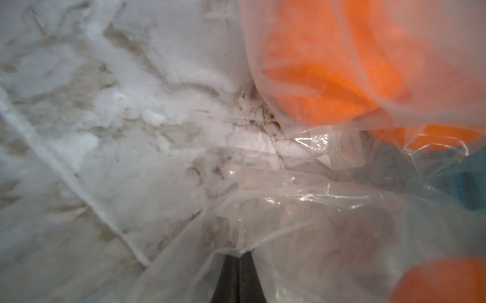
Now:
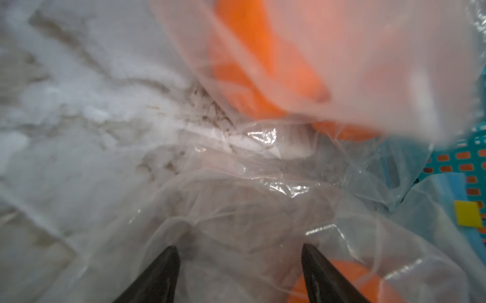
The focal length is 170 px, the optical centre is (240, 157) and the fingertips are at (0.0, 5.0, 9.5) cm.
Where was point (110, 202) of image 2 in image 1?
[162, 204]
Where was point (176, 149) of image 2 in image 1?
[223, 154]
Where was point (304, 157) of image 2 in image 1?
[357, 167]
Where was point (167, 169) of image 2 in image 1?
[215, 173]
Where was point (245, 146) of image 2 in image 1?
[292, 153]
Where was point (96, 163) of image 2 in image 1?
[152, 165]
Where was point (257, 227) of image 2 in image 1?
[305, 244]
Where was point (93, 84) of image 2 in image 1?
[152, 89]
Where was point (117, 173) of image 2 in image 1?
[169, 175]
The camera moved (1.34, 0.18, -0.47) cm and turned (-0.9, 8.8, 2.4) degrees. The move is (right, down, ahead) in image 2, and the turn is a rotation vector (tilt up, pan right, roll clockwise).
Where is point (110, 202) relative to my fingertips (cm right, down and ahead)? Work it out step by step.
Same point in image 1: (162, 204)
Lens distortion: small
With the camera's turn undone = (162, 204) rotated by (0.9, -8.8, -2.4) degrees = (130, 209)
Shift in x = 130 − 110 = 20 px
Pixels from centre = 130 − 240 = -110 px
Depth = (focal length × move right − pixels from centre × move ahead) ÷ shift = (170 × 1.34 − (-110) × (-0.47)) ÷ 20 = (227.8 − 51.7) ÷ 20 = 176.1 ÷ 20 = 8.8 cm
Right of the camera = (x − centre x) × depth ÷ focal length = (110 − 240) × 8.8 ÷ 170 = -6.7 cm
Down from the camera = (y − centre y) × depth ÷ focal length = (202 − 157) × 8.8 ÷ 170 = 2.3 cm
Offset = (right, down, depth) − fingertips = (-6.7, 2.3, 8.8) − (0.0, 5.0, 9.5) = (-6.7, -2.7, -0.7) cm
Between the fingers? no
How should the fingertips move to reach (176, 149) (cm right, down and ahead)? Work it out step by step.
Same point in image 1: (223, 154)
Lens distortion: small
With the camera's turn undone = (223, 154) rotated by (0.9, -8.8, -2.4) degrees = (196, 152)
Shift in x = 196 − 176 = 20 px
Pixels from centre = 196 − 240 = -44 px
Depth = (focal length × move right − pixels from centre × move ahead) ÷ shift = (170 × 1.34 − (-44) × (-0.47)) ÷ 20 = (227.8 − 20.68) ÷ 20 = 207.12 ÷ 20 = 10.4 cm
Right of the camera = (x − centre x) × depth ÷ focal length = (176 − 240) × 10.4 ÷ 170 = -3.9 cm
Down from the camera = (y − centre y) × depth ÷ focal length = (149 − 157) × 10.4 ÷ 170 = -0.5 cm
Offset = (right, down, depth) − fingertips = (-3.9, -0.5, 10.4) − (0.0, 5.0, 9.5) = (-3.9, -5.5, 0.9) cm
Between the fingers? no
